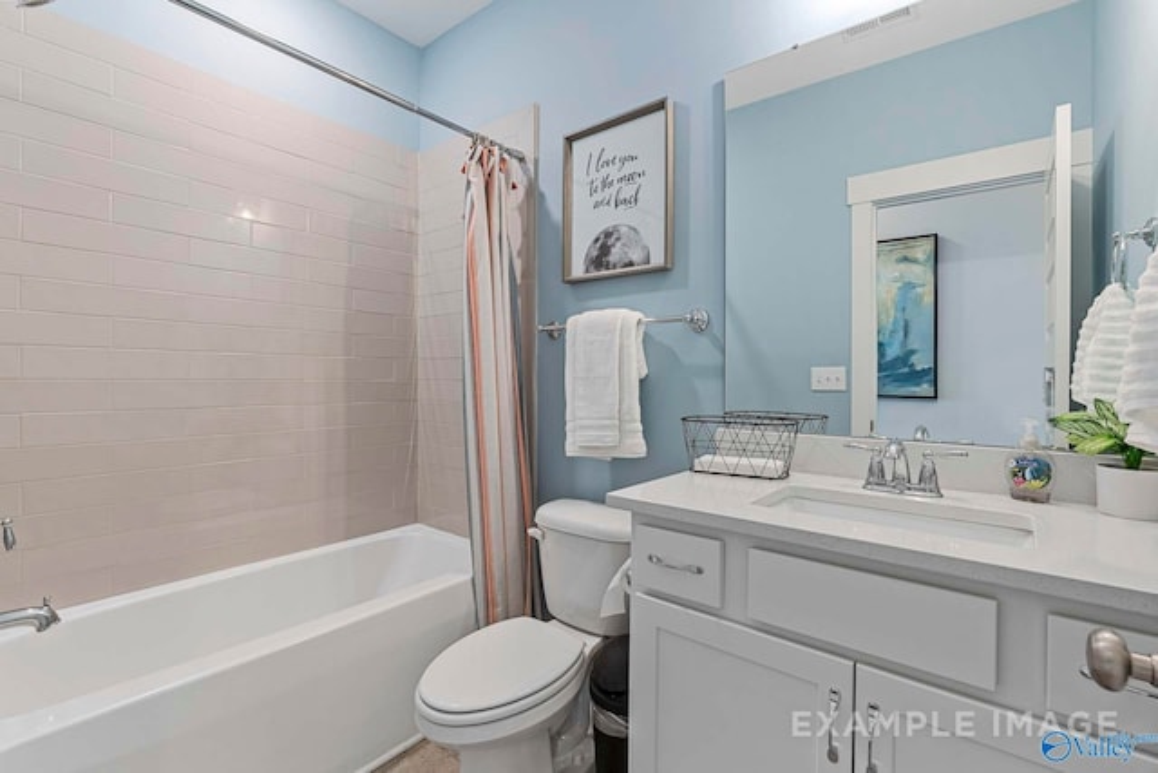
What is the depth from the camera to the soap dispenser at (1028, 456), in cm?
111.1
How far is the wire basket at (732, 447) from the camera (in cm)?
145.2
